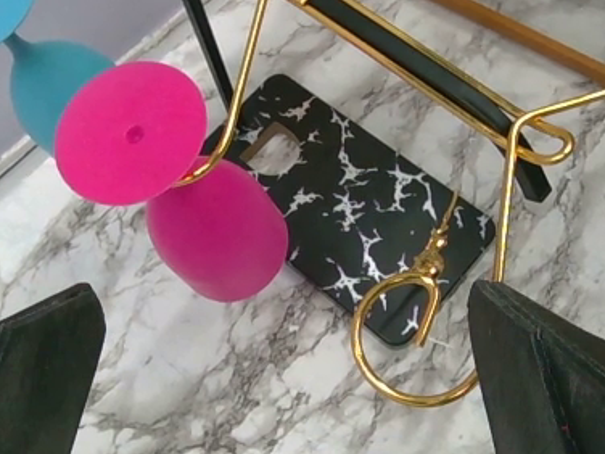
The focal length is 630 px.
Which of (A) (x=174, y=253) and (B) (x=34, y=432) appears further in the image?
(A) (x=174, y=253)

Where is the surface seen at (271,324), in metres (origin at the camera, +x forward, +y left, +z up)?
(0.542, 0.027, -0.083)

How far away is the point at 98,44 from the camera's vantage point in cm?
64.7

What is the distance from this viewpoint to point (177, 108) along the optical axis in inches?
11.61

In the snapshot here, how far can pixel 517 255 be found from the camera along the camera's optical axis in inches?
21.13

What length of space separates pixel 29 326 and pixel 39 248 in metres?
0.524

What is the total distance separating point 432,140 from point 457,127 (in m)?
0.028

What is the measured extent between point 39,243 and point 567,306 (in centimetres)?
47.7

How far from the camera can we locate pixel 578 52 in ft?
1.873

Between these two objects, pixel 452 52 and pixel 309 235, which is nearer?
pixel 309 235

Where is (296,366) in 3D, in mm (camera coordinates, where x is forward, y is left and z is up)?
(526, 5, -115)

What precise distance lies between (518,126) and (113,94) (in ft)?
0.619

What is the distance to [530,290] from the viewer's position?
52.4cm

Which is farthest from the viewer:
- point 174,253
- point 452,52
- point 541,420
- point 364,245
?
point 452,52

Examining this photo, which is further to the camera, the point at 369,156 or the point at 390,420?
the point at 369,156

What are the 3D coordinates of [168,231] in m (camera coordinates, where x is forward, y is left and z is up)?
(0.356, 0.075, -0.002)

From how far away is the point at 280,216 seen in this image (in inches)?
16.77

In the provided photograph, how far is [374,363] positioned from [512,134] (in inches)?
11.50

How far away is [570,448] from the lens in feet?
0.308

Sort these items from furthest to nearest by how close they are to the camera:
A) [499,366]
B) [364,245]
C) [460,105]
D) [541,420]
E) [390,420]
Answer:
[364,245]
[390,420]
[460,105]
[499,366]
[541,420]

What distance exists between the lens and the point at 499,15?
596 mm

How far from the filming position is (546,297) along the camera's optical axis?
520 millimetres

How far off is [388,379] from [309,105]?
26.0 centimetres
